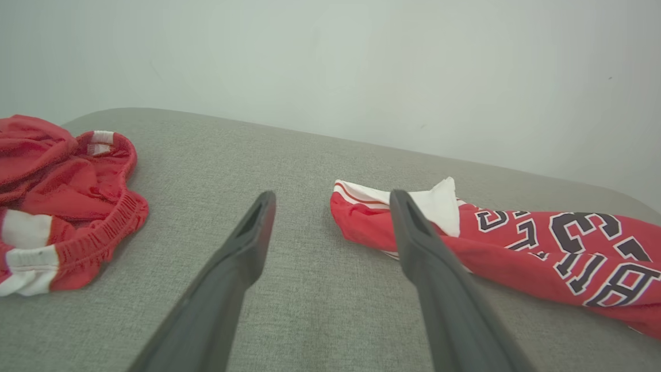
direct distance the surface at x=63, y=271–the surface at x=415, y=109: 64 cm
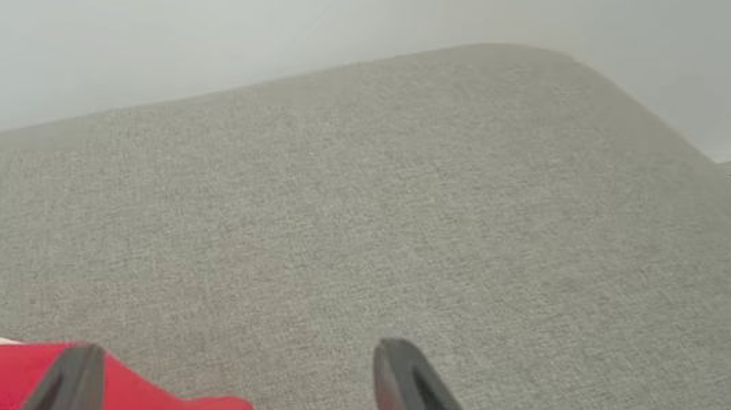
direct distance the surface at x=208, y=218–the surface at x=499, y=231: 14 cm
